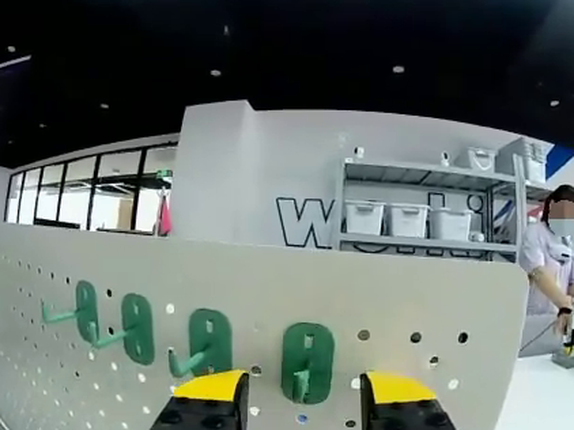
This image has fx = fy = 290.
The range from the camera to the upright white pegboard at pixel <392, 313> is 12.3 cm.
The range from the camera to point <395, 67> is 215.0 cm.
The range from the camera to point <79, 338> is 15.9 cm.
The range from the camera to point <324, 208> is 262.1 cm.
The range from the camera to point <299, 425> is 12.3 cm.
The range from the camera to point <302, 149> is 275.3 cm.
